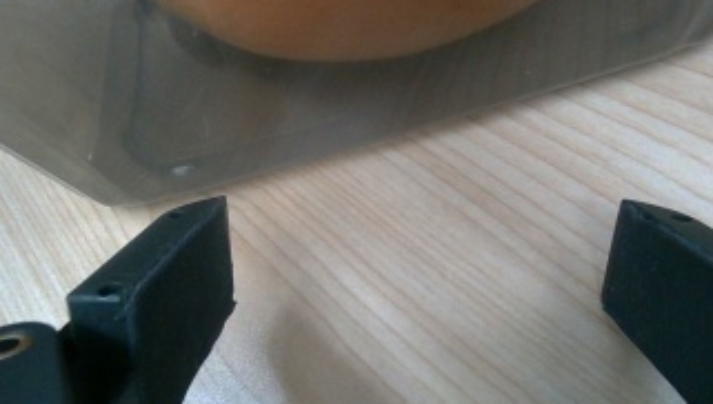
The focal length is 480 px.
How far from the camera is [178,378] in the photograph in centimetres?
7.3

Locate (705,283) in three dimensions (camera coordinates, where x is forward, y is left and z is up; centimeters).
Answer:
(6.5, -4.9, -1.1)

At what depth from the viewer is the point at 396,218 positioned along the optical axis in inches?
4.72

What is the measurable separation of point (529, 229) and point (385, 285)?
0.118ft

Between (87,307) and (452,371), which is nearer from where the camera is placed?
(87,307)

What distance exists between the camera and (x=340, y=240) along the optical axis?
0.120 m

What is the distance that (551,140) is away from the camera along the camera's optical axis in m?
0.123

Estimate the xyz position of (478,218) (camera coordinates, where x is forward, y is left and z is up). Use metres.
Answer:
(0.115, -0.030, -0.004)

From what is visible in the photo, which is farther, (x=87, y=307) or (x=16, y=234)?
(x=16, y=234)

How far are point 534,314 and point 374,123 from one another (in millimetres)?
64

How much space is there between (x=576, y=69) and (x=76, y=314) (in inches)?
5.01

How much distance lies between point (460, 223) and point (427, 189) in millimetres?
13

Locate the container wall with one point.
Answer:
(345, 105)

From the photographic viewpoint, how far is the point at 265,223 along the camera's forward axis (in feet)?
0.416

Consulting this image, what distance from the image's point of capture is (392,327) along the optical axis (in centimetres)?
10.6

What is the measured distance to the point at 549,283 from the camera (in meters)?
0.104

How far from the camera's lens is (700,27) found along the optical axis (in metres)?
0.125

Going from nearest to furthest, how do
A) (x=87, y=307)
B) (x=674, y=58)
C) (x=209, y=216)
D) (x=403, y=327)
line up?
(x=87, y=307)
(x=209, y=216)
(x=403, y=327)
(x=674, y=58)
